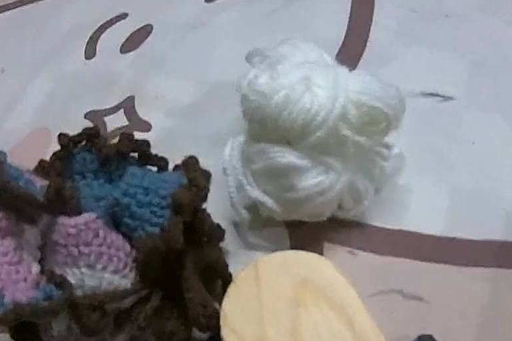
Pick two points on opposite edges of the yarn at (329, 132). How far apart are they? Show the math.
Real size ≈ 5.1 cm
Endpoints: (243, 132), (394, 132)
Size in the image = 394 - 243 = 151 px
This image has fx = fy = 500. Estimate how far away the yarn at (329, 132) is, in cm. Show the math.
Depth = focal length · real size / size in the image = 500 · 5.1 / 151 = 16.9 cm
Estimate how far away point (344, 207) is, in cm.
18.0
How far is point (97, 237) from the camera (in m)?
0.131
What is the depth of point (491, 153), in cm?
20.4
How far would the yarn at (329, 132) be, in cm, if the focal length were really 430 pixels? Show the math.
Depth = focal length · real size / size in the image = 430 · 5.1 / 151 = 14.5 cm
